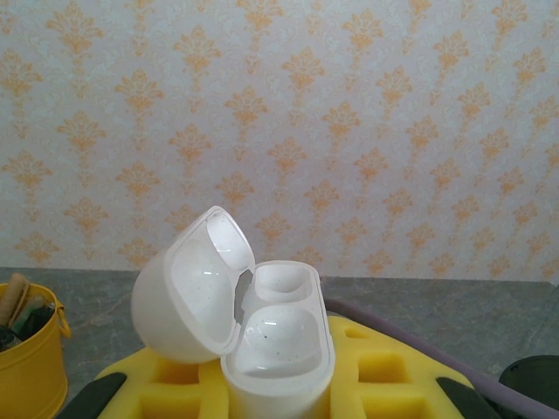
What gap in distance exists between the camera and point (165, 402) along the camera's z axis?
0.057 m

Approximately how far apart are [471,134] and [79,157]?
60.8 cm

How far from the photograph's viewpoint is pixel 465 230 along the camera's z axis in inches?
25.96

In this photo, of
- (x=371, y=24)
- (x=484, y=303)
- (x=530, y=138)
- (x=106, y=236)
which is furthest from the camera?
(x=484, y=303)

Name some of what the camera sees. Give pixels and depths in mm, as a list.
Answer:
- charging case (278, 340): 69 mm

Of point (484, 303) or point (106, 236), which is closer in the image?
point (106, 236)

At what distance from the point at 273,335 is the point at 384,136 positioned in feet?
1.709

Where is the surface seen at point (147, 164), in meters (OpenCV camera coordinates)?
(-0.184, -0.066, 0.493)

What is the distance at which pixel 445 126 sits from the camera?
55.2cm

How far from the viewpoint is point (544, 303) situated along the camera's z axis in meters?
0.687

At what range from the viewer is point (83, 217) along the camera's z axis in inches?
20.11

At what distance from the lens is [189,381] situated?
6.9 centimetres

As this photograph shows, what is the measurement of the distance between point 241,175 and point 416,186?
0.303 metres

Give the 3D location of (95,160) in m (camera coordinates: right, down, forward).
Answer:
(-0.251, -0.070, 0.477)

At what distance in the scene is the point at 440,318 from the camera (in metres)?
0.586

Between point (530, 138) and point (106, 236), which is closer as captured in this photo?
point (106, 236)

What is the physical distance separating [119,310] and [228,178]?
24.4cm

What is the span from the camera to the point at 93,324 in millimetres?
451
